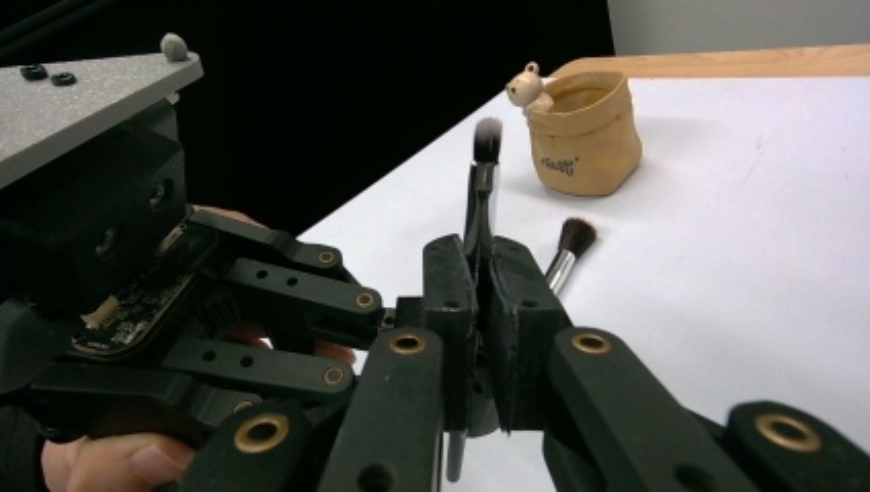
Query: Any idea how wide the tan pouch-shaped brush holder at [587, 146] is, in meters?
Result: 0.076 meters
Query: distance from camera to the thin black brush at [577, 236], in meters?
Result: 0.307 meters
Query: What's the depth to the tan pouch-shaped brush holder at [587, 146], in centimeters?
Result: 32.4 centimeters
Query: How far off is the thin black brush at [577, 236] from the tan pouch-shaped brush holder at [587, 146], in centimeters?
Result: 7.0 centimeters
